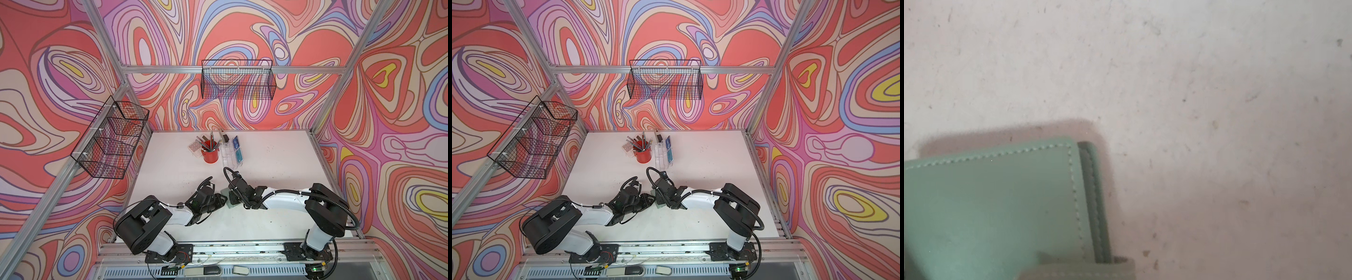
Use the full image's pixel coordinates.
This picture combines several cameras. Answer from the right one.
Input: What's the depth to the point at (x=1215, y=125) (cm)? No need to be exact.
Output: 14 centimetres
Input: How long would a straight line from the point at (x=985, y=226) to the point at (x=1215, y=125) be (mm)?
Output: 91 millimetres
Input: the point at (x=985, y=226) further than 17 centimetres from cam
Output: No
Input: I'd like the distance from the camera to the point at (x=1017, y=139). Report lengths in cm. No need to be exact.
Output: 12 centimetres
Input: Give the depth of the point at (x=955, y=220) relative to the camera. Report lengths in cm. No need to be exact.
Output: 10 centimetres
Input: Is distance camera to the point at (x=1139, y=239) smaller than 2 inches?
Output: No
